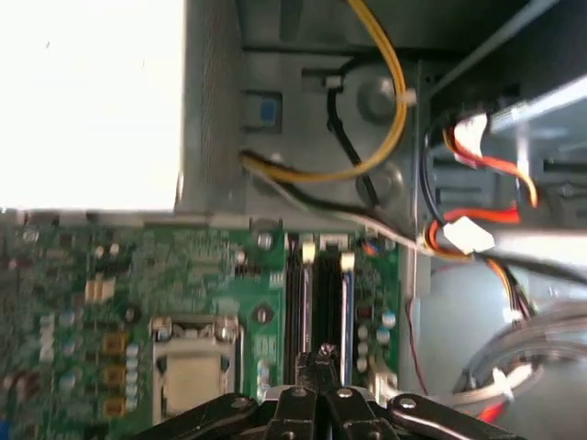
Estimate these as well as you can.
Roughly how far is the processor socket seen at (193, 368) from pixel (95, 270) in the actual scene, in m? Approximately 0.078 meters.
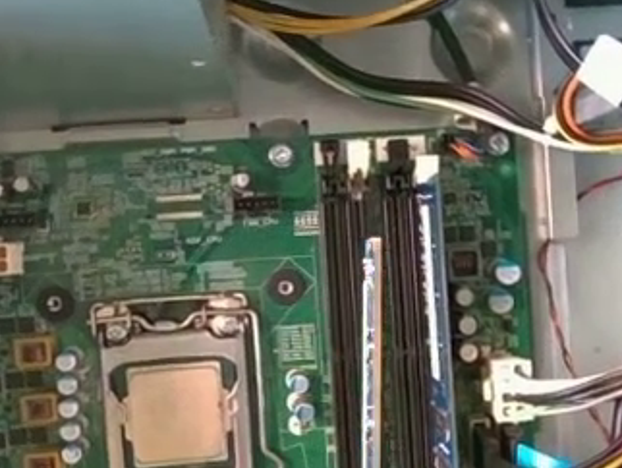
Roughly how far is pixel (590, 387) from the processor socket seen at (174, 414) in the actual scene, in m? Approximately 0.128 meters.
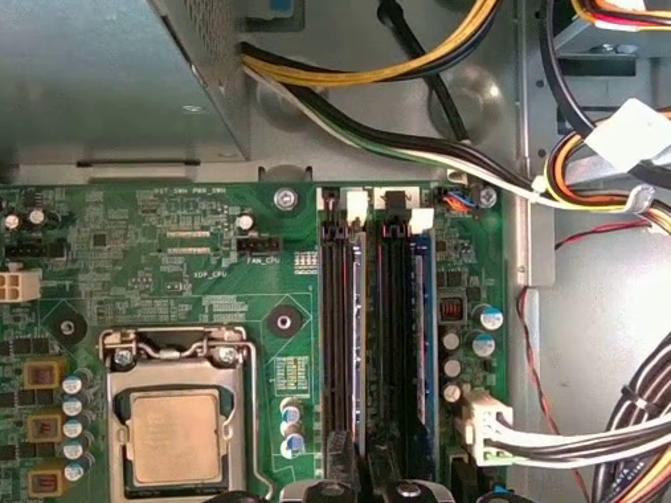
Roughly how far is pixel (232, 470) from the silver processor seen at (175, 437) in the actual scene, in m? Approximately 0.023 meters.
